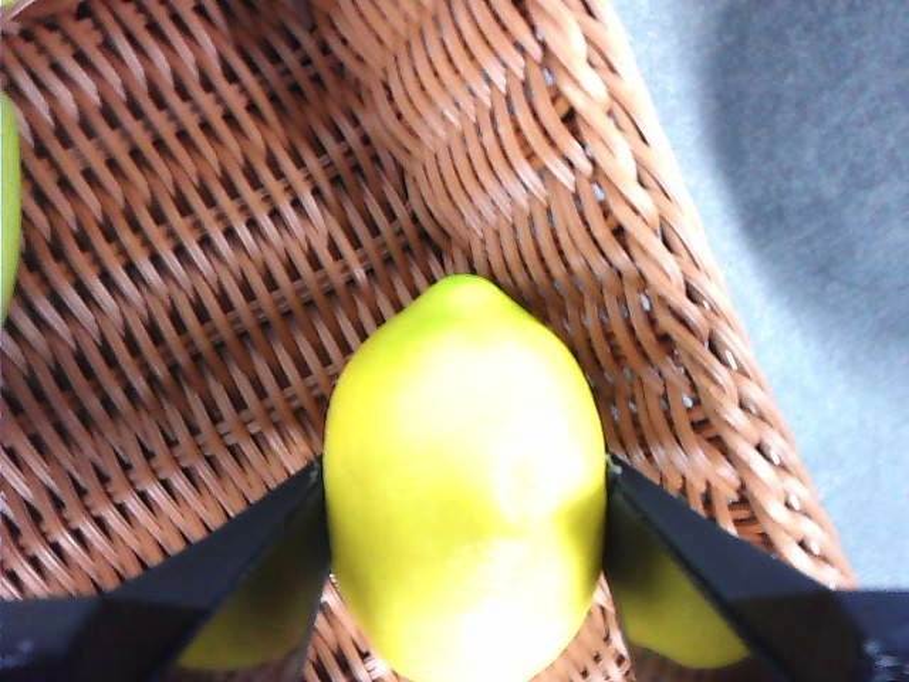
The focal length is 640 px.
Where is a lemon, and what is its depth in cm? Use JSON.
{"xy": [465, 461], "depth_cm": 10.2}
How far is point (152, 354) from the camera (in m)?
0.145
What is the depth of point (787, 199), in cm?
18.8
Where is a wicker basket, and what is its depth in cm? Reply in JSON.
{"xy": [257, 174], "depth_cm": 14.7}
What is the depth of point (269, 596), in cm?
10.0
